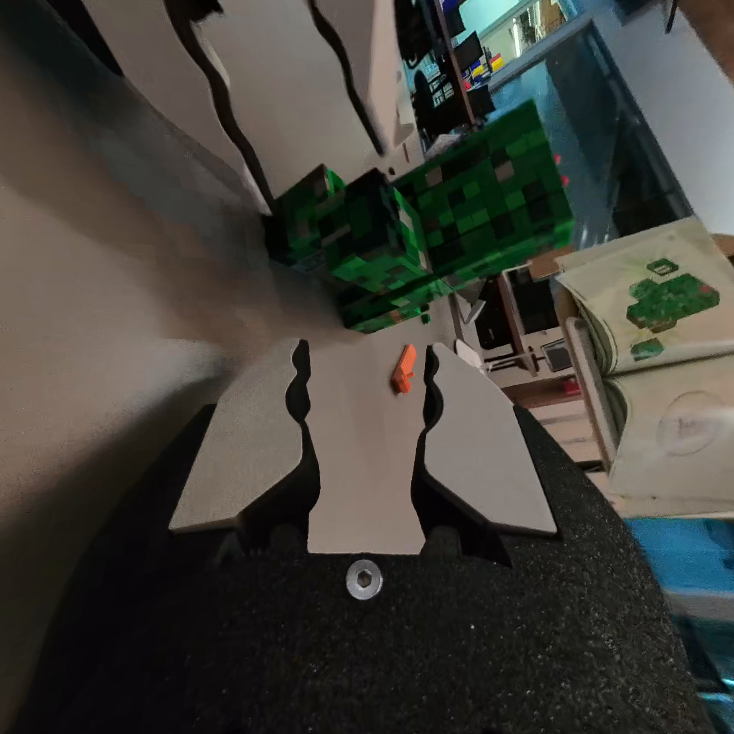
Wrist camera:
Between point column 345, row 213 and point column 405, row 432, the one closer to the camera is point column 345, row 213.
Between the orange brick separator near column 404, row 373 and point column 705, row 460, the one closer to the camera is the orange brick separator near column 404, row 373.
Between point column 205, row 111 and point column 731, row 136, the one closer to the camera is point column 205, row 111.
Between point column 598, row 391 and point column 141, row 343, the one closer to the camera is point column 141, row 343.
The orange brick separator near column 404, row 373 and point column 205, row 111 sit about 0.210 metres from each other.
